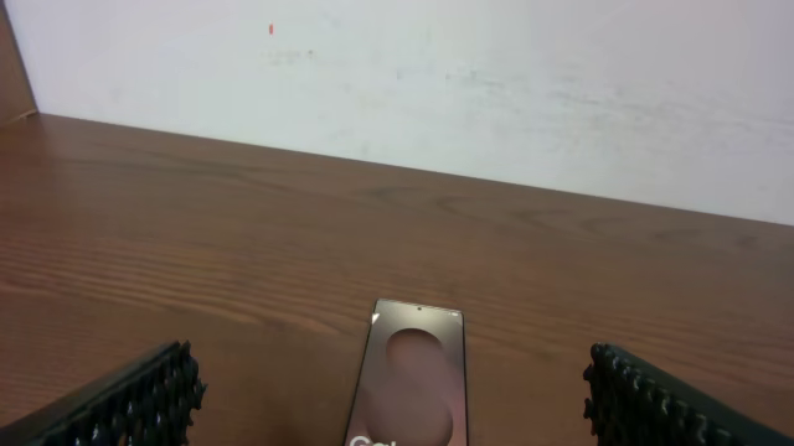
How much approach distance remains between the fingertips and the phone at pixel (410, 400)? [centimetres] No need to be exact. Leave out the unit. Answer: 12
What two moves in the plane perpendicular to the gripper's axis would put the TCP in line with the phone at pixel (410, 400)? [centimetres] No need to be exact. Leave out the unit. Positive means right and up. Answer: 1, -16
